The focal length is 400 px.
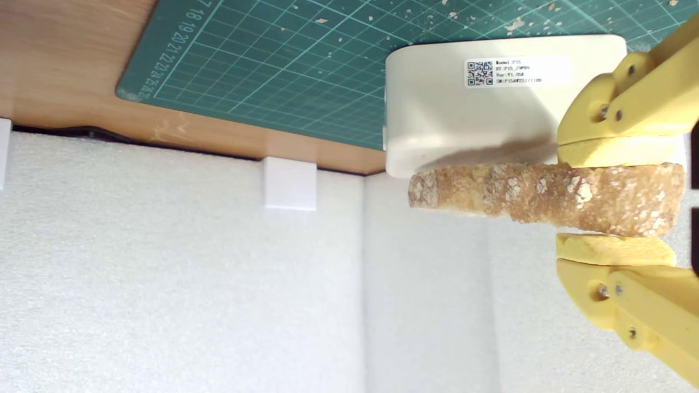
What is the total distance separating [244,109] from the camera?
349mm

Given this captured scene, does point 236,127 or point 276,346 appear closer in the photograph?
point 236,127

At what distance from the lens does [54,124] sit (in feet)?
1.319

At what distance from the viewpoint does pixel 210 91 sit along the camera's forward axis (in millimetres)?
313

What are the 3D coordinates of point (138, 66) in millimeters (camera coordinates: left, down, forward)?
(133, -94, 273)

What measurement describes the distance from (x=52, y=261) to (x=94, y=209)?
0.208 feet

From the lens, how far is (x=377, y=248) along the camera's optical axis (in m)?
0.594

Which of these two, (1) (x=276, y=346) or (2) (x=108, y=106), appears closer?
(2) (x=108, y=106)

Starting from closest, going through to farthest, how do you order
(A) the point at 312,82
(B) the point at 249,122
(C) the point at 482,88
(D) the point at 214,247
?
1. (C) the point at 482,88
2. (A) the point at 312,82
3. (B) the point at 249,122
4. (D) the point at 214,247

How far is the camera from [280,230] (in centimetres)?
54.1

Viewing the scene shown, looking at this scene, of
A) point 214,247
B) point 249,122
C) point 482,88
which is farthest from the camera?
point 214,247

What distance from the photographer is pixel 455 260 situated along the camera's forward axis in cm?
47.9

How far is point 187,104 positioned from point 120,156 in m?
0.153

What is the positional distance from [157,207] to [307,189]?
192 millimetres

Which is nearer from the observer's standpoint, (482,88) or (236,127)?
(482,88)

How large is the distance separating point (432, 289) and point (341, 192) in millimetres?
195

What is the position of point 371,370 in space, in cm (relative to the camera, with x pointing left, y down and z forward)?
(-4.9, 23.6, 58.7)

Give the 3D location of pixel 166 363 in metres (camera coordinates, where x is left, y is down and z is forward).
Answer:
(0.188, 0.172, 0.448)

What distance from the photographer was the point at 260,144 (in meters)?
0.470

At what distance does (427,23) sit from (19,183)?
40.4cm

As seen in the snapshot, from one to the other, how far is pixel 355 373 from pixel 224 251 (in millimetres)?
263

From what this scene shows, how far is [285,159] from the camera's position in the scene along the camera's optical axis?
21.17 inches

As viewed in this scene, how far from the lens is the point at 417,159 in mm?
263
